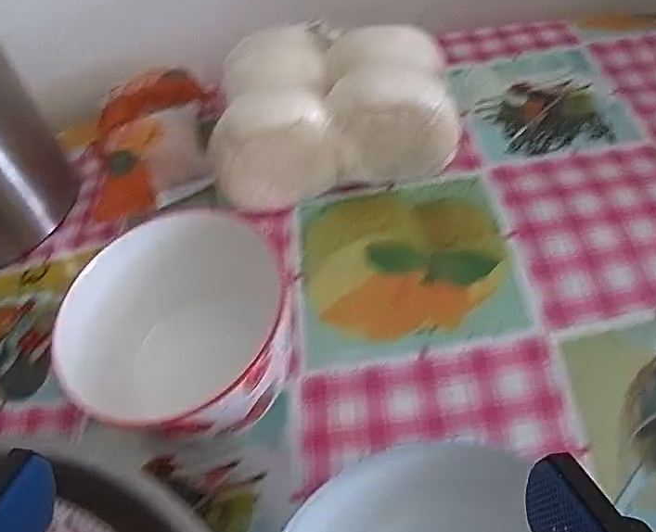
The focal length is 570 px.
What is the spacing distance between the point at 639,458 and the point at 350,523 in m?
0.13

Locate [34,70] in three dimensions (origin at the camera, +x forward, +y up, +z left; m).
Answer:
(0.478, 0.193, 0.281)

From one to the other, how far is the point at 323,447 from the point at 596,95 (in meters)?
0.31

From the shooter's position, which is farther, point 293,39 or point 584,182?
point 293,39

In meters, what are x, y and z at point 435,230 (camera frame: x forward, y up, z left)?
(0.316, 0.020, -0.060)

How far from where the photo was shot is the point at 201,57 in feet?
1.63

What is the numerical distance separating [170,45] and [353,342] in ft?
1.15

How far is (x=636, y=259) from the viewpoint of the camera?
10.88 inches

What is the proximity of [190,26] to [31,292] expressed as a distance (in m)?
0.28

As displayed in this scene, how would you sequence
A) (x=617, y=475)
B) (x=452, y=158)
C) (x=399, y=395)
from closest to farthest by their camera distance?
(x=617, y=475)
(x=399, y=395)
(x=452, y=158)

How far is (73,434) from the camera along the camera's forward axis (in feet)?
0.91

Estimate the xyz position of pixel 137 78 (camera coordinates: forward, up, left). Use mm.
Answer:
(432, 156, 154)

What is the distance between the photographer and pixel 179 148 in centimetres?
36.2

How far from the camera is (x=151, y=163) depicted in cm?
35.7

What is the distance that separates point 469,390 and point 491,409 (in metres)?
0.01

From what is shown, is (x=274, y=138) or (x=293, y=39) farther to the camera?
(x=293, y=39)

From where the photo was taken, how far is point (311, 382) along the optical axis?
27.4 centimetres

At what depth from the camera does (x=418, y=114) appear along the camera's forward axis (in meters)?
0.30

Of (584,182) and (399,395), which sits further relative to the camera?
(584,182)

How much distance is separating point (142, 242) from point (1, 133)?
170 millimetres

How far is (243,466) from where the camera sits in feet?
0.82

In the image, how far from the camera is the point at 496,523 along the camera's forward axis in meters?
0.18

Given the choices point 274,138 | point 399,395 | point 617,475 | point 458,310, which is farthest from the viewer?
point 274,138
